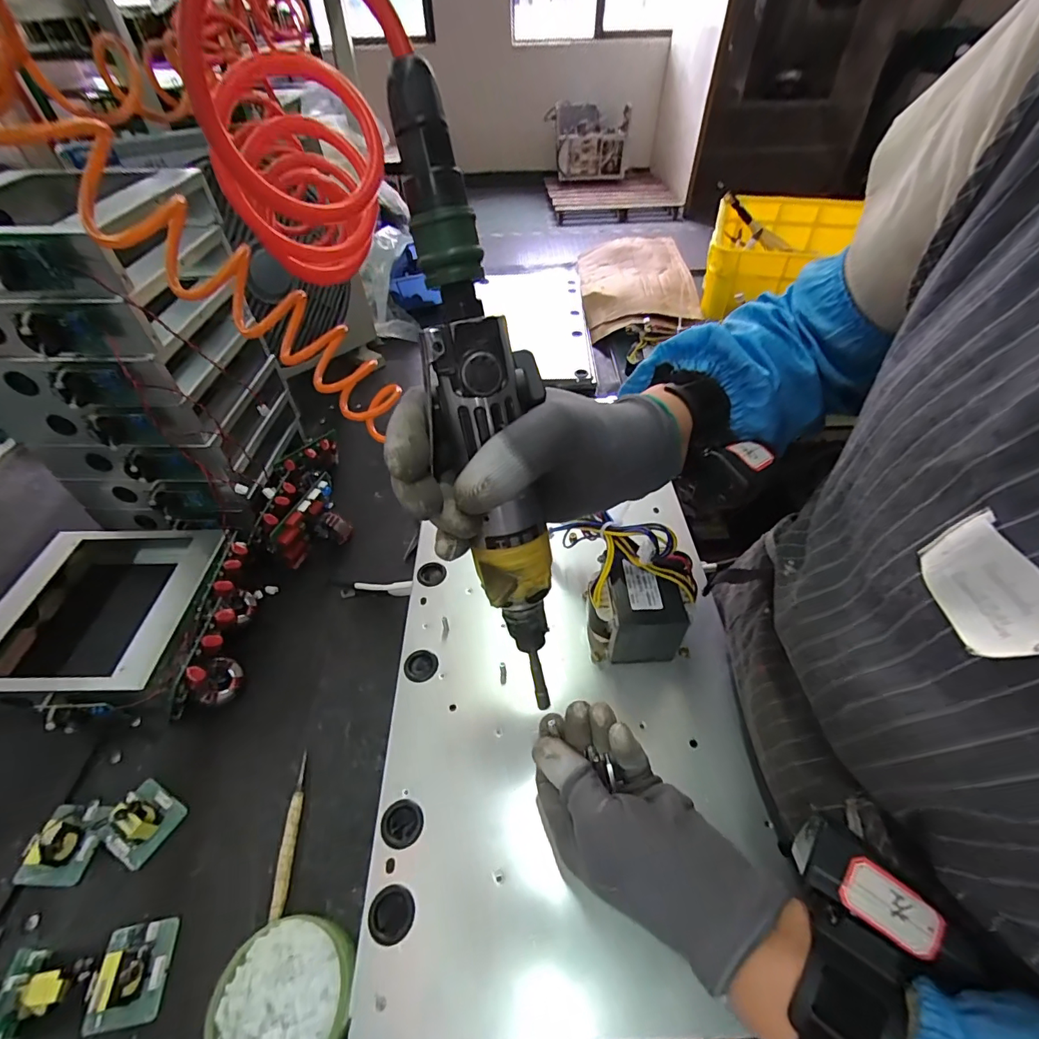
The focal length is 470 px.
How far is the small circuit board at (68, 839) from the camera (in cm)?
44.3
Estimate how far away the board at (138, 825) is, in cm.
45.7
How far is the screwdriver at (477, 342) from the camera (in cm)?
22.7
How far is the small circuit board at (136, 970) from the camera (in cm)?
38.4
